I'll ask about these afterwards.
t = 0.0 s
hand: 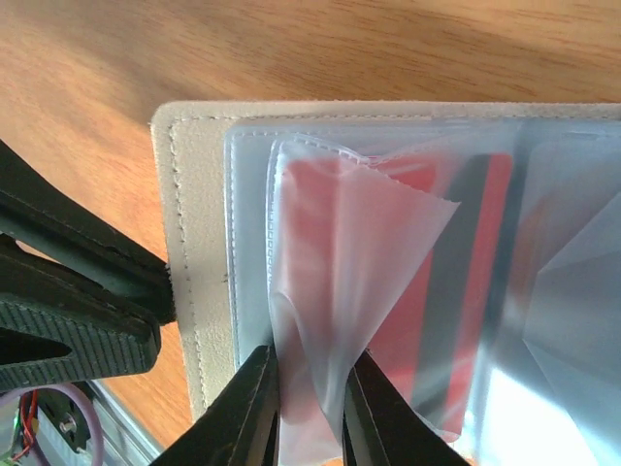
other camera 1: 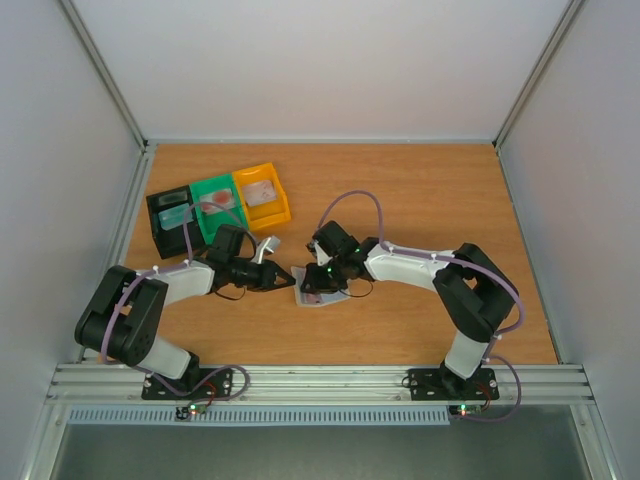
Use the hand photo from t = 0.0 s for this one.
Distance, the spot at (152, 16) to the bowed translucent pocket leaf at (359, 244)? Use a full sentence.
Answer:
The distance separating the spot at (152, 16) and the bowed translucent pocket leaf at (359, 244) is roughly 138 mm.
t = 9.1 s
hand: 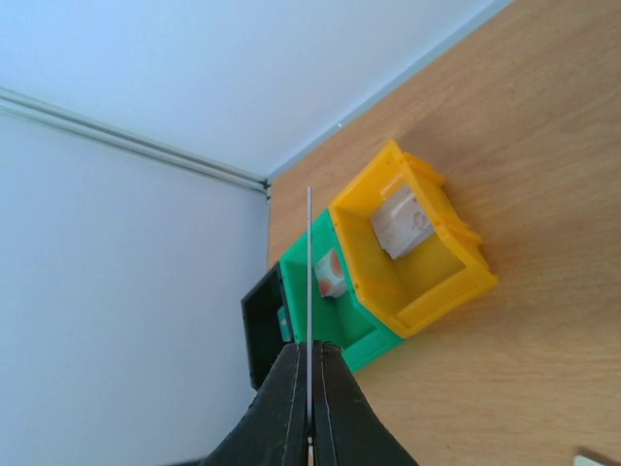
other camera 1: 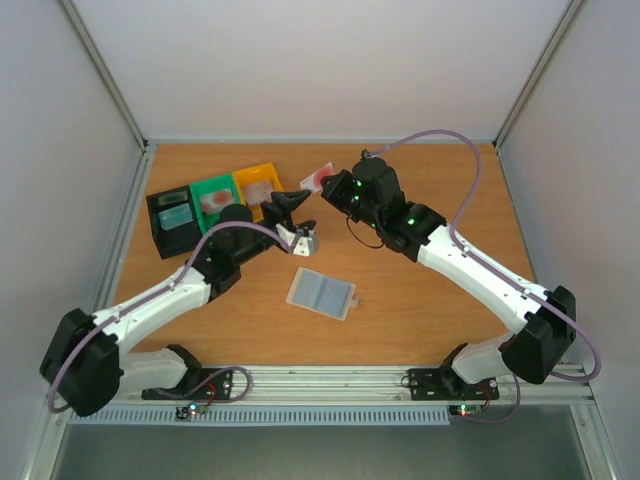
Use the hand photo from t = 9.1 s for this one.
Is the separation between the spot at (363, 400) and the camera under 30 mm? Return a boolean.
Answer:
false
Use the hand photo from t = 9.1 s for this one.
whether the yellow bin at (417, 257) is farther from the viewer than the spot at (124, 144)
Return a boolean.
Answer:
false
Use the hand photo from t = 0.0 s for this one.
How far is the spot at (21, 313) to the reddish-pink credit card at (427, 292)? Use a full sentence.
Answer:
Going straight from the spot at (21, 313) to the reddish-pink credit card at (427, 292) covers 84 mm.
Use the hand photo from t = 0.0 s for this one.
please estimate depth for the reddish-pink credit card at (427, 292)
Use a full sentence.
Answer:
From the lens, the reddish-pink credit card at (427, 292) is about 92 mm away.
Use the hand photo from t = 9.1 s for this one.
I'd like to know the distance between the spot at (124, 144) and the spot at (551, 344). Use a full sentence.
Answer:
The straight-line distance between the spot at (124, 144) and the spot at (551, 344) is 707 mm.
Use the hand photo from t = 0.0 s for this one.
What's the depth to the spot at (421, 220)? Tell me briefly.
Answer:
The depth of the spot at (421, 220) is 79 mm.
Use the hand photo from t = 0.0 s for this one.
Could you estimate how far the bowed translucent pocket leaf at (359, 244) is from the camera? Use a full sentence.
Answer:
The distance between the lens and the bowed translucent pocket leaf at (359, 244) is 78 mm.
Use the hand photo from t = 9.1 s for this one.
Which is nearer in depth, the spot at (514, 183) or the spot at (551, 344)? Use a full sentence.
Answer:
Between the spot at (551, 344) and the spot at (514, 183), the nearer to the camera turns out to be the spot at (551, 344).
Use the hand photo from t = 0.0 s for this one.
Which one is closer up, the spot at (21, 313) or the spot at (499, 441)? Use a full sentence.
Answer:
Between the spot at (21, 313) and the spot at (499, 441), the lens is nearest to the spot at (21, 313).
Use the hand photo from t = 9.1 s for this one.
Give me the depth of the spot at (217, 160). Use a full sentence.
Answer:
Measured from the camera, the spot at (217, 160) is 790 mm away.
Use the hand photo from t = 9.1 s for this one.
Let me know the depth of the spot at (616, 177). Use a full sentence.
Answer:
The camera sees the spot at (616, 177) at a depth of 306 mm.
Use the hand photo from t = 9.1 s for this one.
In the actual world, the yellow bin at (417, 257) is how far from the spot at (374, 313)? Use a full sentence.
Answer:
Between the yellow bin at (417, 257) and the spot at (374, 313), the distance is 93 mm.
